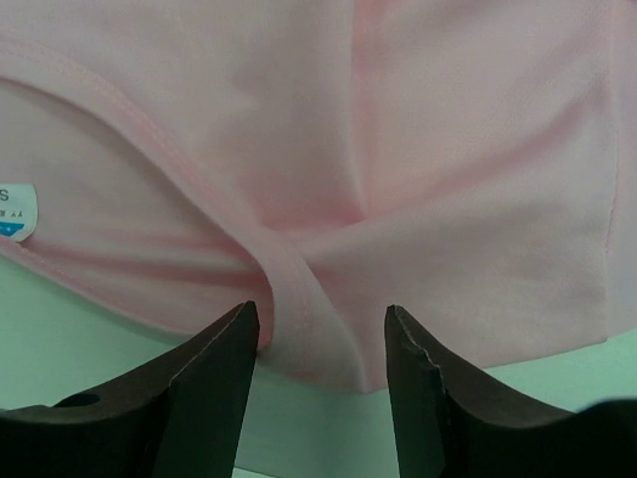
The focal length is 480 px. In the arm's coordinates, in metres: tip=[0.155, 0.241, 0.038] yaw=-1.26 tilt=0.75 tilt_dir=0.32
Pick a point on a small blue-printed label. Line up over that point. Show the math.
Small blue-printed label: at (6, 228)
Where the gripper would land: (322, 307)
Error right in the image: about -0.113 m
Error up in the image: about 0.026 m
Image right, in the arm's axes = (cos(yaw), sin(yaw)) = (cos(-1.26), sin(-1.26)) = (0.306, -0.952)
Image up, in the arm's axes = (-sin(yaw), cos(yaw)) = (0.952, 0.306)
Move = error right * image right + error up * image up = -0.113 * (0.306, -0.952) + 0.026 * (0.952, 0.306) = (-0.010, 0.116) m
Goal = tip + move = (0.155, 0.241) + (-0.010, 0.116) = (0.145, 0.357) m
Distance to move = sqrt((-0.010)^2 + 0.116^2) = 0.116 m
Lined up before moving (within 0.02 m)? 0.116 >= 0.02, so no
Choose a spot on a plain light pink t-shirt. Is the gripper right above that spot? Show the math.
Plain light pink t-shirt: at (484, 148)
Where the gripper would land: (322, 307)
Error right in the image: about 0.056 m
Error up in the image: about 0.056 m
Image right, in the arm's axes = (cos(yaw), sin(yaw)) = (cos(-1.26), sin(-1.26)) = (0.306, -0.952)
Image up, in the arm's axes = (-sin(yaw), cos(yaw)) = (0.952, 0.306)
Move = error right * image right + error up * image up = 0.056 * (0.306, -0.952) + 0.056 * (0.952, 0.306) = (0.070, -0.036) m
Goal = tip + move = (0.155, 0.241) + (0.070, -0.036) = (0.225, 0.205) m
Distance to move = sqrt(0.070^2 + (-0.036)^2) = 0.079 m
Lined up (within 0.02 m)? 0.079 >= 0.02, so no
